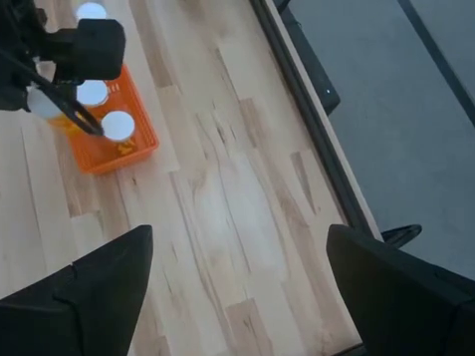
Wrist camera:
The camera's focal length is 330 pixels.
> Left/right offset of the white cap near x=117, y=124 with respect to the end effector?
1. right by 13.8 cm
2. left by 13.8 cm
2
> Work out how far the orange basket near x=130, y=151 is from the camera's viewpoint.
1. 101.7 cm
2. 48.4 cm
2
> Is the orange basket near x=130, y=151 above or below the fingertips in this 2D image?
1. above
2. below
1
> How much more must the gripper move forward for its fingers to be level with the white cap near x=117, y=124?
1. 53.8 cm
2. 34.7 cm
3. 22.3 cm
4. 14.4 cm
2
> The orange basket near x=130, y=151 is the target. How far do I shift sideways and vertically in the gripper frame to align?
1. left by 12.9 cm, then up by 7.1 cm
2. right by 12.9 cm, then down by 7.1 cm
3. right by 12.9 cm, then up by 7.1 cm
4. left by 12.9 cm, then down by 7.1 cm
4
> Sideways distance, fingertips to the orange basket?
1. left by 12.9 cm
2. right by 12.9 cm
1
